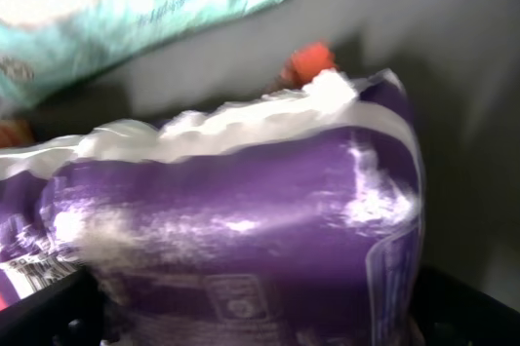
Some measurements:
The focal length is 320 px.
[request] Compute the distance along the gripper's forward axis from the finger tips to the green wipes pack. I need it in mm.
[reply] 41
[request] Which horizontal and vertical shift centers the end effector on the green wipes pack in mm?
[reply] 73 to the left, then 65 up
